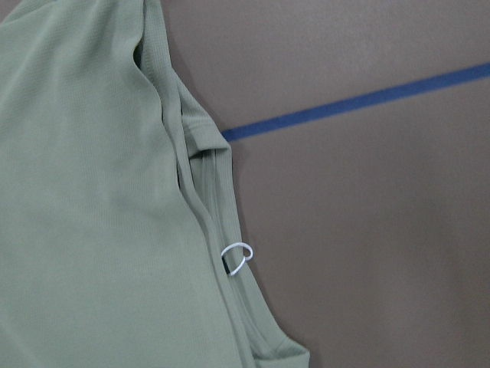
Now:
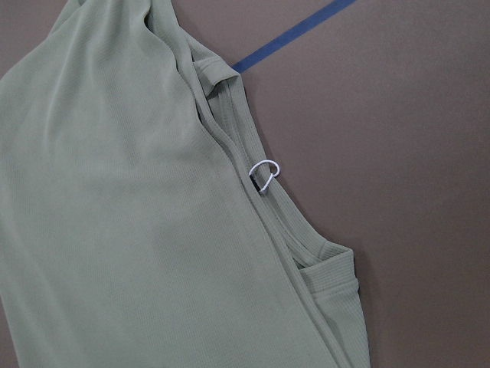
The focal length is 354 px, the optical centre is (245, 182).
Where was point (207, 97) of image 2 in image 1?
[190, 158]
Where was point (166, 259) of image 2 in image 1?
[114, 317]
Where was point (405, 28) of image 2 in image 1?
[401, 152]
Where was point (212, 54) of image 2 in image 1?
[204, 114]
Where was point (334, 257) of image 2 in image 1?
[291, 358]
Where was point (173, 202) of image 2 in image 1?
[132, 259]
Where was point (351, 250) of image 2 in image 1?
[308, 352]
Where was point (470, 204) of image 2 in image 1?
[422, 335]
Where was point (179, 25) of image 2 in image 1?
[172, 68]
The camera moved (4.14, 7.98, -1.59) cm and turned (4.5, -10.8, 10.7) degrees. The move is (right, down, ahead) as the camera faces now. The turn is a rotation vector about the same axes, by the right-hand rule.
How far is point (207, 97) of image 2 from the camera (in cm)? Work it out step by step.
Same point in image 1: (190, 158)
Lens distortion: small
With the camera's turn undone = (190, 158) rotated by (-4.5, 10.8, -10.7) degrees = (256, 190)
Parallax in y = 190 - 97 = 93 px
Pixels from centre = 190 - 182 = 8 px
Depth = (focal length * move down - pixels from centre * move ahead) / parallax = (354 * 7.98 - 8 * (-1.59)) / 93 = (2824.92 - (-12.72)) / 93 = 2837.64 / 93 = 30.5 cm
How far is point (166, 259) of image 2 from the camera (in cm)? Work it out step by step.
Same point in image 1: (114, 317)
Lens distortion: small
With the camera's turn undone = (114, 317) rotated by (-4.5, 10.8, -10.7) degrees = (211, 359)
Parallax in y = 359 - 259 = 100 px
Pixels from centre = 359 - 182 = 177 px
Depth = (focal length * move down - pixels from centre * move ahead) / parallax = (354 * 7.98 - 177 * (-1.59)) / 100 = (2824.92 - (-281.43)) / 100 = 3106.35 / 100 = 31.1 cm
